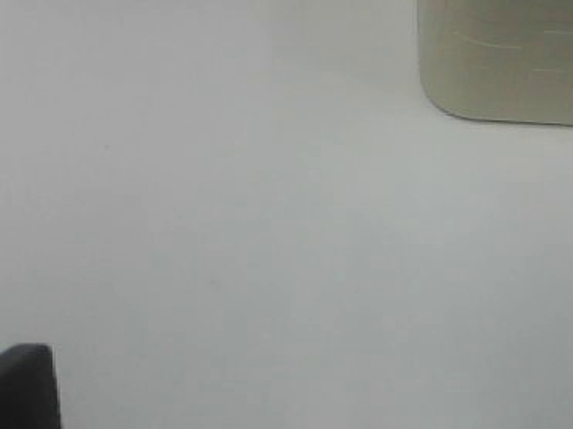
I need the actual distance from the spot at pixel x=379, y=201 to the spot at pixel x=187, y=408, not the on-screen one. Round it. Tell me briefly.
Looks like 14 centimetres.
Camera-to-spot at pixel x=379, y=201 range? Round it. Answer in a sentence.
That's 39 centimetres.
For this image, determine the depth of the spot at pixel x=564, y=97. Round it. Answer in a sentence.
It's 38 centimetres away.
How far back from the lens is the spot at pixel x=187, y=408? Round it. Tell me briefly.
Close to 34 centimetres.
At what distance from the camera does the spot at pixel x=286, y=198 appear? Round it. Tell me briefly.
Maybe 40 centimetres.
